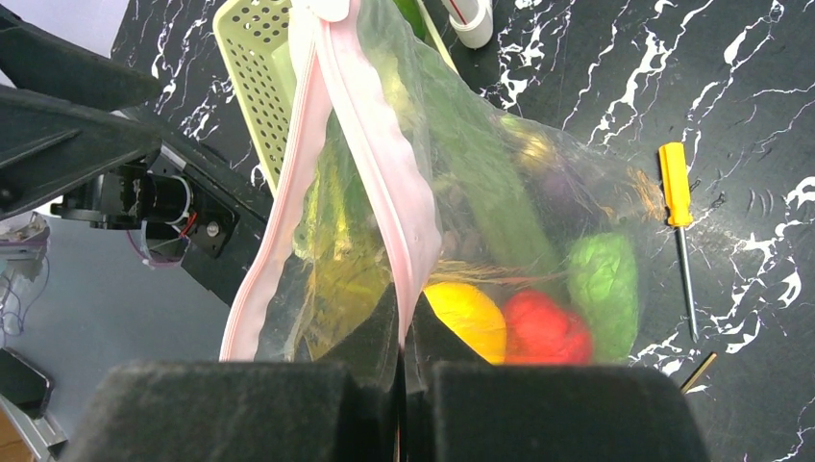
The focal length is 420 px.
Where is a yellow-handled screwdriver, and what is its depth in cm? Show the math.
Pixel: (672, 151)
Endpoints: (670, 142), (697, 340)
Apparent span = √((697 − 670)² + (340 − 142)²) = 200 px
Actual span ≈ 16.3 cm
Distance = focal length × actual span / apparent span = 420 × 16.3 / 200 = 34.2 cm
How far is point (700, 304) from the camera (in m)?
0.339
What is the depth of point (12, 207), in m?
0.208
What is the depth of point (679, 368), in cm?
34.4
